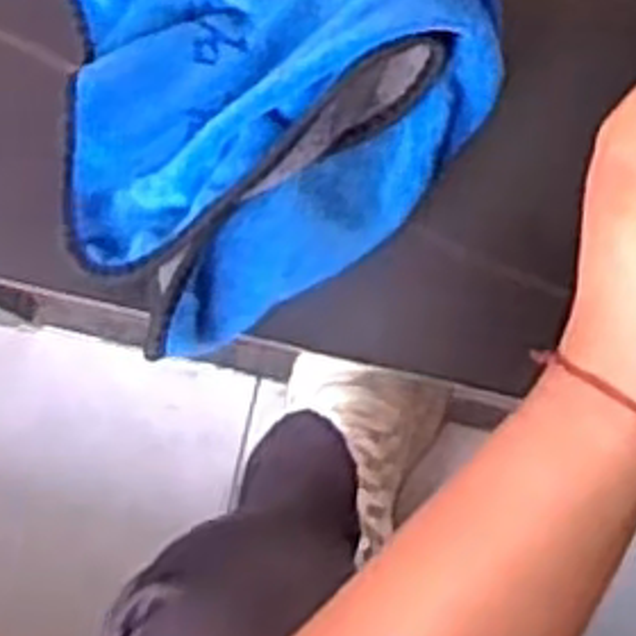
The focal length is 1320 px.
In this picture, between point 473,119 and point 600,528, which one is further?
point 473,119

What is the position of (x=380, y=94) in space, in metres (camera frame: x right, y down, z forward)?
(0.025, -0.091, 0.534)

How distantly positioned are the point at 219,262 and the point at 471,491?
17.5 cm

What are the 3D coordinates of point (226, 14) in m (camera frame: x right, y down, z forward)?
(-0.038, -0.127, 0.543)

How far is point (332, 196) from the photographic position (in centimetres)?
54.3

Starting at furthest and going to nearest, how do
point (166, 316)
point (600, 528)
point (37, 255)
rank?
point (37, 255) → point (166, 316) → point (600, 528)

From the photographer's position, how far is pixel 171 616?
506mm

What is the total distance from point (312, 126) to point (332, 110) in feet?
0.04

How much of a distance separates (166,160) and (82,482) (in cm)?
51.0

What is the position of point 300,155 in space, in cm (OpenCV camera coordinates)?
(-0.7, -6.4, 51.4)

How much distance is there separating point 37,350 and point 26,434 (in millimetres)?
64

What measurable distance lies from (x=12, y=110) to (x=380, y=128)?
0.19 m

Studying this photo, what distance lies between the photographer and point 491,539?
0.39m

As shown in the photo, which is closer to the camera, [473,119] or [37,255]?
[473,119]

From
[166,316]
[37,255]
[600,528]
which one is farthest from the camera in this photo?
[37,255]

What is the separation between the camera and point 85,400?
100.8 centimetres

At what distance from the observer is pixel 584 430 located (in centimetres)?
38.3

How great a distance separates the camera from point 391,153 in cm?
54.6

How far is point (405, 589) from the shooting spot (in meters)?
0.40

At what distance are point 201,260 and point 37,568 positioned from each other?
540mm

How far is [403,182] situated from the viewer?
0.55 meters

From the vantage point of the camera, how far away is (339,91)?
0.51 metres
